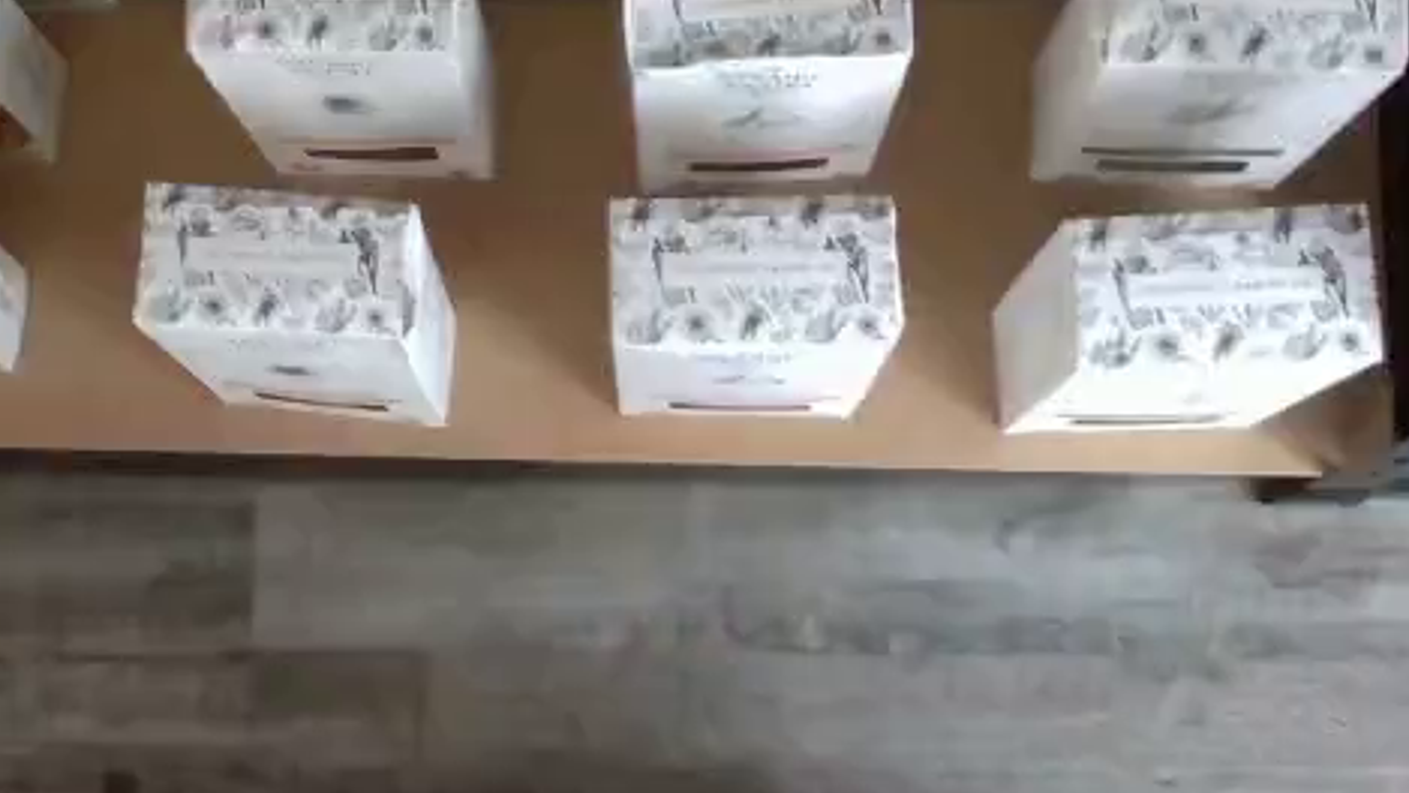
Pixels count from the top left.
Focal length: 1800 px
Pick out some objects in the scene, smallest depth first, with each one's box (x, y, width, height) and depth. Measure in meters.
- white floral box: [994, 204, 391, 229]; 0.746 m
- white floral box: [610, 195, 294, 223]; 0.768 m
- white floral box: [135, 183, 322, 244]; 0.784 m

